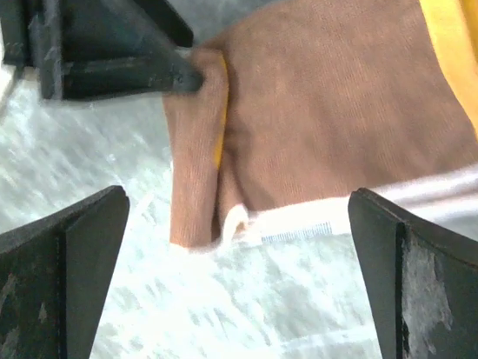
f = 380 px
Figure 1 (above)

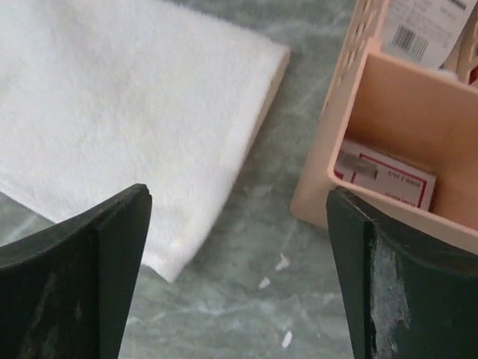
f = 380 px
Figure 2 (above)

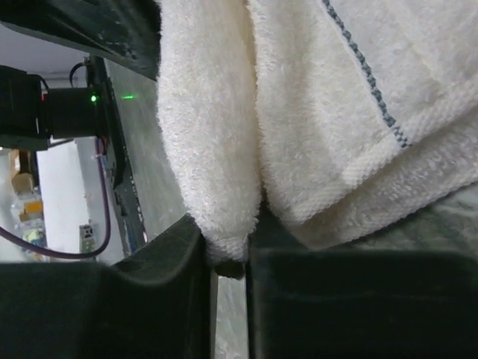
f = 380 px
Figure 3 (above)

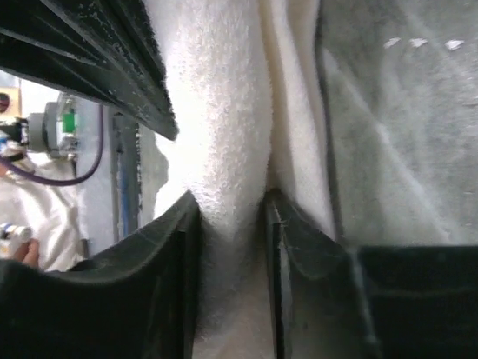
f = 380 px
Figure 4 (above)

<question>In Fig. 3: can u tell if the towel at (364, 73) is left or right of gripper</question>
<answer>Right.</answer>
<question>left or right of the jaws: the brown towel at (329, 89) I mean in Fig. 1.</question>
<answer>Right.</answer>
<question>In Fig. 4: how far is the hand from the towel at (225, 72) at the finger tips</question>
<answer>0.052 metres.</answer>
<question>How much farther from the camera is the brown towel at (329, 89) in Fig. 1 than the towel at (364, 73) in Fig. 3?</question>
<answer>0.121 metres.</answer>
